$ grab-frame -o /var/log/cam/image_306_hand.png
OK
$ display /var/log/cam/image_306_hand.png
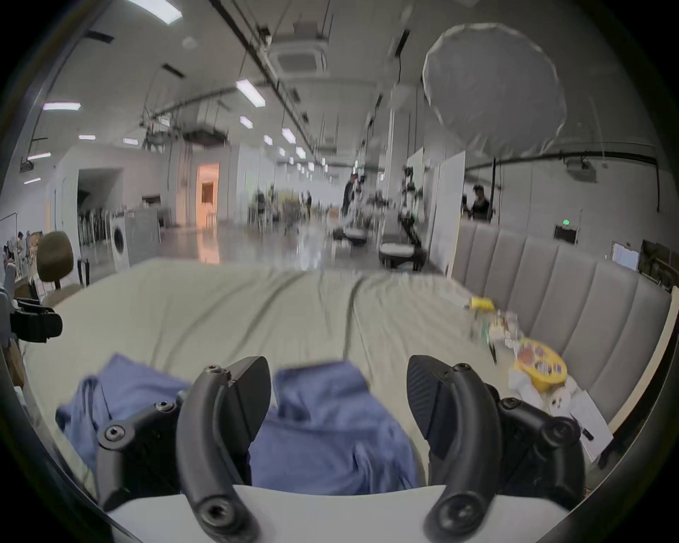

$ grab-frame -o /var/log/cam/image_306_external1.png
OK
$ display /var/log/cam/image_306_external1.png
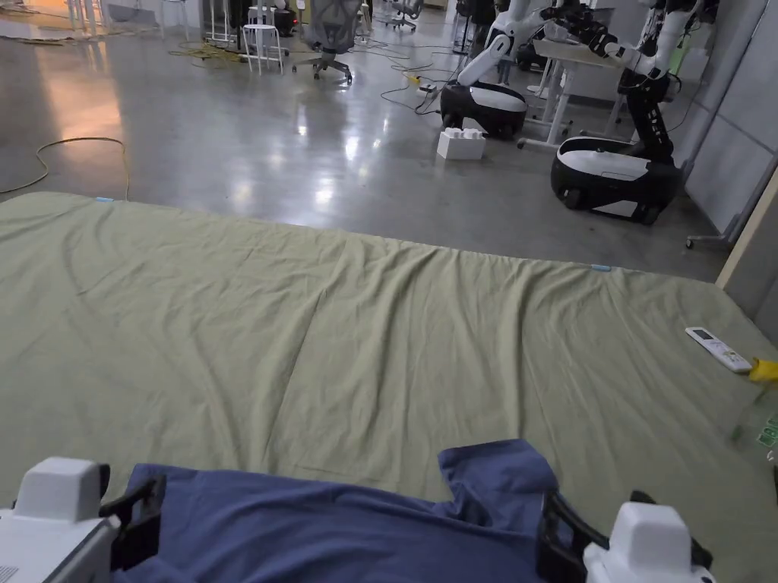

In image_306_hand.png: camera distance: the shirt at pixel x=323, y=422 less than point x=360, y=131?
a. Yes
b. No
a.

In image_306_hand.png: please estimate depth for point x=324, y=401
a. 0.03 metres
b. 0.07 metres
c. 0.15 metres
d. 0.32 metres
d.

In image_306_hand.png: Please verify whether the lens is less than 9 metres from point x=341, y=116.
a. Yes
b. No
a.

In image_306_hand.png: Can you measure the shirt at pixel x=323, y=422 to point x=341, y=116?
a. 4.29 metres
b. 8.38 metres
b.

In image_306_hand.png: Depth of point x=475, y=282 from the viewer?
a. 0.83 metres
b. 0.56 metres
a.

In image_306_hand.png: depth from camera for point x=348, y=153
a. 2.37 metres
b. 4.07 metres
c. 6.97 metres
c.

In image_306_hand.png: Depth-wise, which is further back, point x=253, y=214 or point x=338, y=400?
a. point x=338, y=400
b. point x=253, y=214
b.

